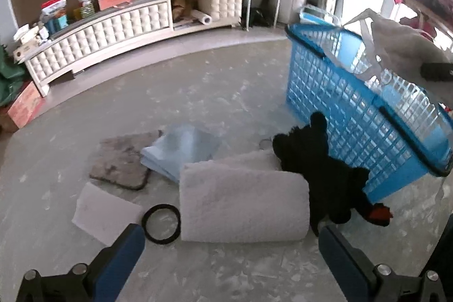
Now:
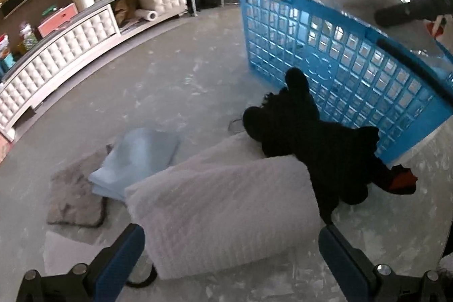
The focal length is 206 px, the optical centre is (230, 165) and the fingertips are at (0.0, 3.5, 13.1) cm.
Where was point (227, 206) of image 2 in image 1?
[247, 196]
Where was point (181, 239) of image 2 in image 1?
[210, 210]
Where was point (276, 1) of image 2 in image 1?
[318, 59]
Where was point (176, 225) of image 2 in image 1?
[209, 199]
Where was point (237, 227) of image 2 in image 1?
[249, 213]
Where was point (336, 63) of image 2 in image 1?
[349, 116]
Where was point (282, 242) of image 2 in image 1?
[278, 232]
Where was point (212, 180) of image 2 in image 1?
[240, 176]
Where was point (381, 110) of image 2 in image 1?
[374, 158]
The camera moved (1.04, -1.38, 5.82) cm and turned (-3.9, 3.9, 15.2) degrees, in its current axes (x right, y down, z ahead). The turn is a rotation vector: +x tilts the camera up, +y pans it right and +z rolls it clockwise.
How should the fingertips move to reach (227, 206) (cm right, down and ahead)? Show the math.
In image 1: (247, 196)
Lens distortion: small
Without the rotation = (247, 196) rotated by (3.9, -3.9, -15.2) degrees = (239, 178)
Disparity in y = 178 - 206 = -28 px
Pixels from centre = 178 - 165 = 13 px
Depth = (focal length * move down - pixels from centre * move ahead) / disparity = (206 * (-1.38) - 13 * 5.82) / (-28) = (-284.28 - 75.66) / (-28) = -359.94 / (-28) = 12.9 cm
Right of the camera = (x - centre x) * depth / focal length = (227 - 230) * 12.9 / 206 = -0.2 cm
Down from the camera = (y - centre y) * depth / focal length = (206 - 165) * 12.9 / 206 = 2.6 cm
From the fingertips = (right, down, depth) - fingertips = (-0.2, 2.6, 12.9) - (0.0, 3.5, 13.1) = (-0.2, -0.9, -0.2) cm
Between the fingers? yes
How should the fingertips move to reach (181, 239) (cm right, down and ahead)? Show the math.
In image 1: (210, 210)
Lens distortion: too large to triangulate
Estimated depth: about 12.1 cm
Right of the camera: about -3.1 cm
Down from the camera: about 4.7 cm
From the fingertips = (right, down, depth) - fingertips = (-3.1, 4.7, 12.1) - (0.0, 3.5, 13.1) = (-3.1, 1.2, -1.0) cm
Between the fingers? maybe
